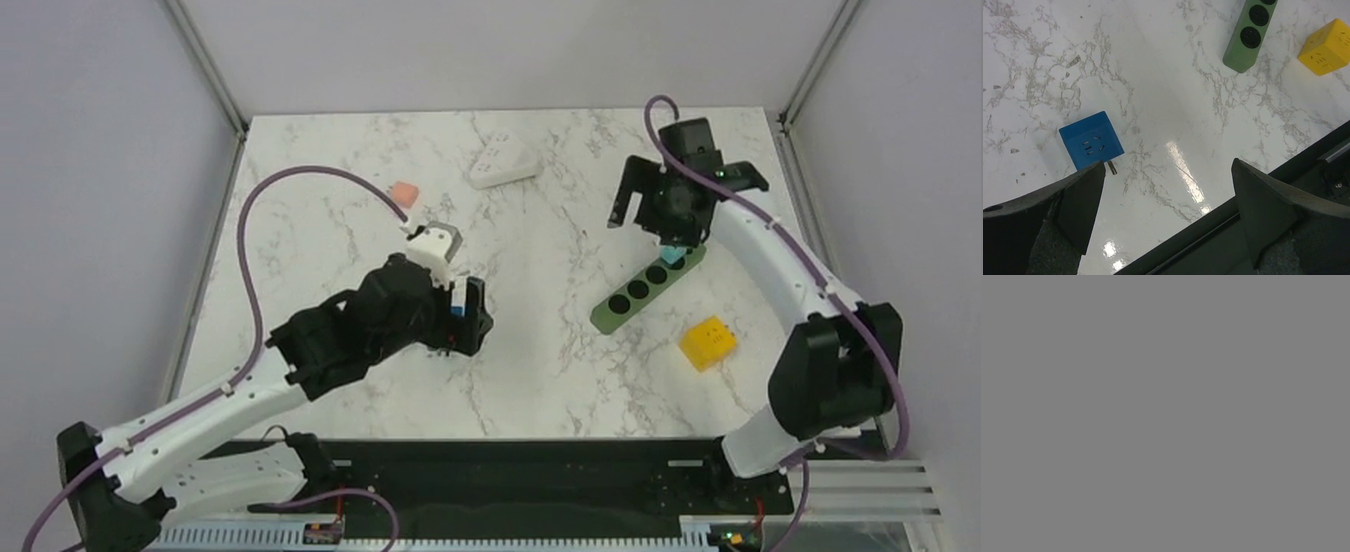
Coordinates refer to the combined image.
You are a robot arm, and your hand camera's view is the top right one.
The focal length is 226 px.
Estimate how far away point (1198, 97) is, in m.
0.367
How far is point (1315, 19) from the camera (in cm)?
43.7
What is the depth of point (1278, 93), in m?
0.403
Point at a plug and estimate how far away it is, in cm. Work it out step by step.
Position in the image: (1092, 140)
Edge pixels: (1071, 158), (1117, 137)
Size in pixels = √((1117 - 1071)² + (158 - 137)²) = 51 px
Real size ≈ 5.8 cm
Distance = focal length · real size / size in pixels = 226 · 5.8 / 51 = 25.7 cm
